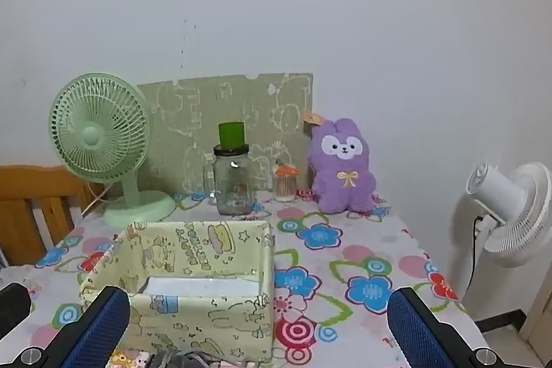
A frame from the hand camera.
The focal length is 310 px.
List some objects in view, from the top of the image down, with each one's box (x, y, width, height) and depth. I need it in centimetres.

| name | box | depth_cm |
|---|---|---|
| green desk fan | [49, 73, 127, 155] | 48.1 |
| purple plush toy | [308, 118, 68, 96] | 62.2 |
| glass jar | [213, 144, 41, 71] | 62.4 |

